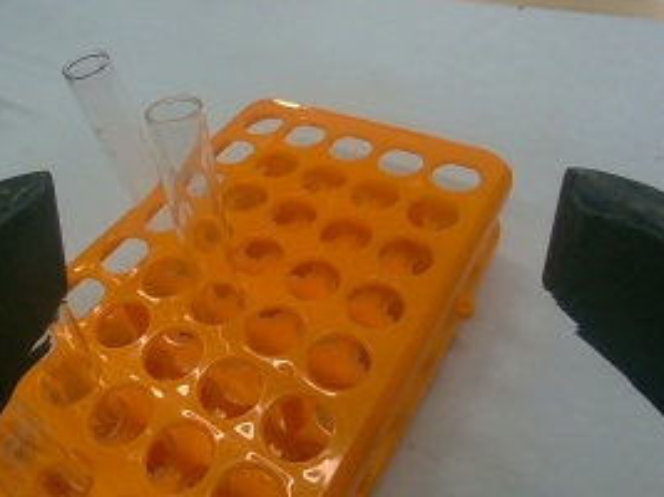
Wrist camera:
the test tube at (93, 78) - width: 1.3 cm
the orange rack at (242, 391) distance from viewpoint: 15.5 cm
